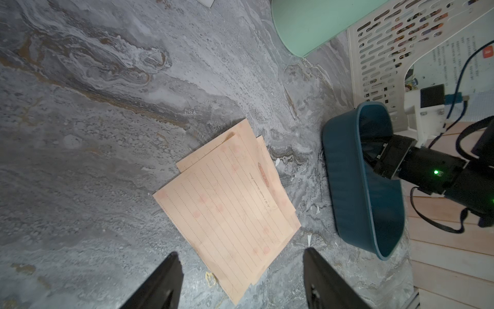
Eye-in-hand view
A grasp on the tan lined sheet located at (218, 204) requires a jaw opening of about 10.8 cm.
